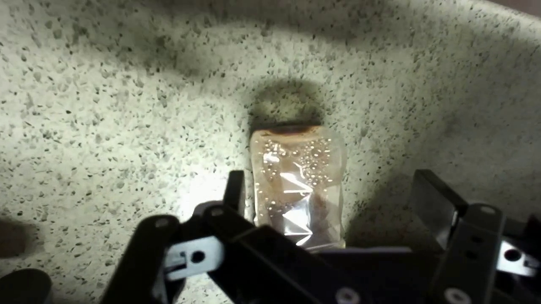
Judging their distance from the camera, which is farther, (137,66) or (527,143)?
(527,143)

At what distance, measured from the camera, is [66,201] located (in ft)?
0.710

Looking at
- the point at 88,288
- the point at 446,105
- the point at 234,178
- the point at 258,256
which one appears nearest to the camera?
the point at 258,256

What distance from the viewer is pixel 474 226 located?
0.331 ft

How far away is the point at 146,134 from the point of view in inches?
8.65

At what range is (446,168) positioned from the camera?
0.293 m

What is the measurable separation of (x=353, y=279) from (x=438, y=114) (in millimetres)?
248

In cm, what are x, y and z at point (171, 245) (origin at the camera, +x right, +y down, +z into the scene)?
(-3.2, 2.9, 9.8)

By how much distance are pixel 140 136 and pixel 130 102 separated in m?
0.024

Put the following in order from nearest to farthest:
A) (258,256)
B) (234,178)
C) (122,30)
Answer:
(258,256) < (234,178) < (122,30)

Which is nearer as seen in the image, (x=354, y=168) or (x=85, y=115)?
(x=85, y=115)

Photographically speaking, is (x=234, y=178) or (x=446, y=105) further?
(x=446, y=105)

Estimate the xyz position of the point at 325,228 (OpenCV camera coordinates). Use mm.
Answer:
(38, 54, 221)

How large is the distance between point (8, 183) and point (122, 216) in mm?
74

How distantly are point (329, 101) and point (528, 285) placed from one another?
0.170 m

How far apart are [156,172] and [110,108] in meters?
0.053

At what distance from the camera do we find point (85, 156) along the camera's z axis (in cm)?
21.3

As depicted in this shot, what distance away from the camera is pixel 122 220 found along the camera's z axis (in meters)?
0.229

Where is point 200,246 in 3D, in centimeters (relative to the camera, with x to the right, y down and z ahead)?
(-2.6, 3.4, 11.2)

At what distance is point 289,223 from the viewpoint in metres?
0.209

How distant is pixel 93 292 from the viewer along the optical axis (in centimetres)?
23.6

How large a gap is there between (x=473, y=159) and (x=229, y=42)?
253mm

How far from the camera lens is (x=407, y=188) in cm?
28.7
